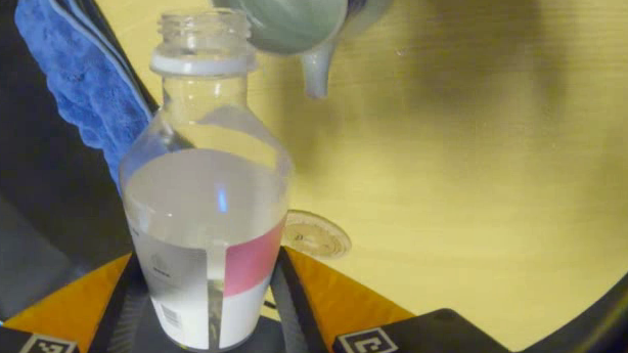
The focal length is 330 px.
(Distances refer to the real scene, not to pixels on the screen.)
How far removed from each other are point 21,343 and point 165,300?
0.218ft

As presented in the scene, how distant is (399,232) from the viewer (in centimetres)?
33.1

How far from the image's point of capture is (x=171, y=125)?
8.8 cm

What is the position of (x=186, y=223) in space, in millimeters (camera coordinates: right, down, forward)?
(-37, 17, 92)

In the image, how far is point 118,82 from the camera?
286mm

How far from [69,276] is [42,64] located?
36.8 centimetres

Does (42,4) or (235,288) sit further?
(42,4)

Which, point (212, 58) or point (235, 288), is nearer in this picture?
point (212, 58)

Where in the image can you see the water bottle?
(206, 205)

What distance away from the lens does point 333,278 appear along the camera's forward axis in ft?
0.425

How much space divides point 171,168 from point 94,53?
0.280m

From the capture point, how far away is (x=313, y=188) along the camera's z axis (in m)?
0.328

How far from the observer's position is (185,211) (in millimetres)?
91

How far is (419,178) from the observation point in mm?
271

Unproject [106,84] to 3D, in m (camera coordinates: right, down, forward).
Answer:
(-0.219, -0.110, 0.285)

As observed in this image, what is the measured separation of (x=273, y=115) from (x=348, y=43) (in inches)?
3.99

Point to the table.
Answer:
(514, 153)

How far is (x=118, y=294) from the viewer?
0.099 metres

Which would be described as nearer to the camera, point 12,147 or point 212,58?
point 212,58
